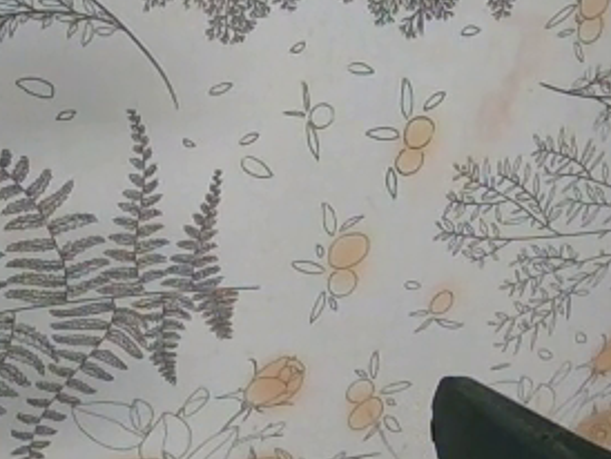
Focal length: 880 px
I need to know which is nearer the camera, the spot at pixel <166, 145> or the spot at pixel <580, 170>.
The spot at pixel <166, 145>.
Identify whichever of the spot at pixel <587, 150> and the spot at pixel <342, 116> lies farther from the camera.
The spot at pixel <587, 150>.
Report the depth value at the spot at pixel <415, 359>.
27.8 centimetres.
